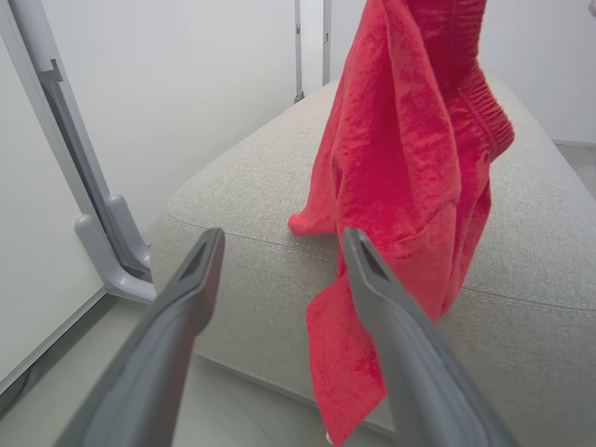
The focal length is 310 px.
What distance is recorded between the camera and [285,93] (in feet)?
4.367

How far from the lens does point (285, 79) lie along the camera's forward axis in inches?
51.32

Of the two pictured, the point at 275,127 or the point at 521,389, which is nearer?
the point at 521,389

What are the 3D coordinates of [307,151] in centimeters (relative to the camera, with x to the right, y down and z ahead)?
(1.4, -10.5, 44.8)

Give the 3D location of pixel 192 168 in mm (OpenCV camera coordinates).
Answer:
(-291, -152, 851)

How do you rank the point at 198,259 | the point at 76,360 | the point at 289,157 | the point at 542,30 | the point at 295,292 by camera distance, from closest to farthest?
the point at 198,259 → the point at 295,292 → the point at 289,157 → the point at 76,360 → the point at 542,30

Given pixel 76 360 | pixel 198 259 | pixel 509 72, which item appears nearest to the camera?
pixel 198 259

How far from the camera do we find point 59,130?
1.658ft

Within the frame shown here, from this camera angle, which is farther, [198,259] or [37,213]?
[37,213]

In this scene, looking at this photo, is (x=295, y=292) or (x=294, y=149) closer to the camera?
(x=295, y=292)

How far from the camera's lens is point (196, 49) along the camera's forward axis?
771 millimetres

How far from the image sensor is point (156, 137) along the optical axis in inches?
27.86

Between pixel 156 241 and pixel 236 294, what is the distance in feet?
0.471

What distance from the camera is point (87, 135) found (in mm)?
553

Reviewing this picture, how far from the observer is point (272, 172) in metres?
0.412

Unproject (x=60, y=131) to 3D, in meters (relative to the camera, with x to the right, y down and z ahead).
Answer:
(-0.407, -0.158, 0.510)

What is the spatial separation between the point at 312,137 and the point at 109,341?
0.575 m

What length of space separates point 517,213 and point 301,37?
135.5 centimetres

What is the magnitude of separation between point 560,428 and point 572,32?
131.2cm

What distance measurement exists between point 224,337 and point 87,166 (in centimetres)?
42.3

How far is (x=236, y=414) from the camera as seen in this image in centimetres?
50.7

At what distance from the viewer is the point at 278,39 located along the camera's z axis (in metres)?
1.169

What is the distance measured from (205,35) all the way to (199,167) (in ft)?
1.142
